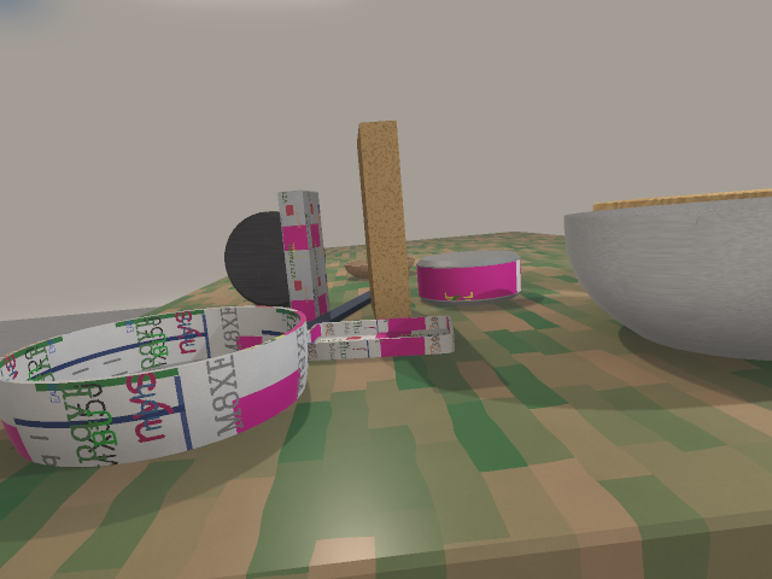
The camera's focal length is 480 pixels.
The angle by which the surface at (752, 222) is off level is 89 degrees.
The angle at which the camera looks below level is 9 degrees.
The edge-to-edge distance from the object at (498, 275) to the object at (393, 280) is 0.6in.
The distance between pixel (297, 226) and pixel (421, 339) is 5.7in.
